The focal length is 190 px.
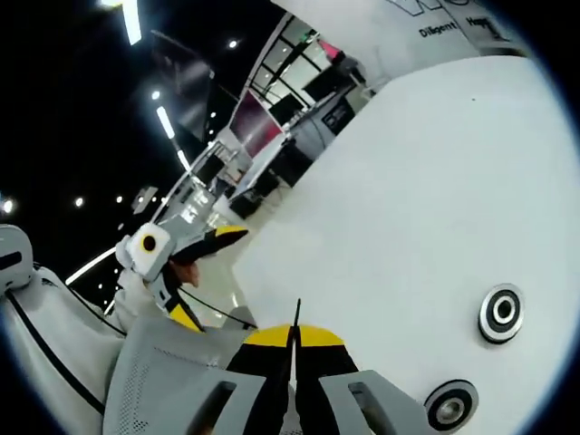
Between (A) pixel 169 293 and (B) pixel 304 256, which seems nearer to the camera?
(A) pixel 169 293

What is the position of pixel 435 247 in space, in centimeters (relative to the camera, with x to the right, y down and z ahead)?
(14.2, 1.7, 15.1)

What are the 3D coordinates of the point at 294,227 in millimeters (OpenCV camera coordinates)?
(6, -8, 398)

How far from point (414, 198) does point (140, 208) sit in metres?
5.078

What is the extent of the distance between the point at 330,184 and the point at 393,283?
11.31 inches

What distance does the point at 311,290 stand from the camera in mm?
246

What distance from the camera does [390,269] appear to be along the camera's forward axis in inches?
7.06

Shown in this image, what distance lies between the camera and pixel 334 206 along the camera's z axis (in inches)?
13.32

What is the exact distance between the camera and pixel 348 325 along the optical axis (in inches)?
6.78

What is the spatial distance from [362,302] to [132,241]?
0.986 ft

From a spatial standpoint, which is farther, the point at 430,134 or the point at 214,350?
the point at 430,134

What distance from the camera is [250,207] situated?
3.881 meters

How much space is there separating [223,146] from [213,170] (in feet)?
6.583

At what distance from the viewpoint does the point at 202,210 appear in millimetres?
4903

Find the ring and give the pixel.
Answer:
(296,313)

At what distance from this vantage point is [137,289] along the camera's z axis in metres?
0.221

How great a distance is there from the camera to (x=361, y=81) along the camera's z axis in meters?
1.696

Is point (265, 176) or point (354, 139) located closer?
point (354, 139)
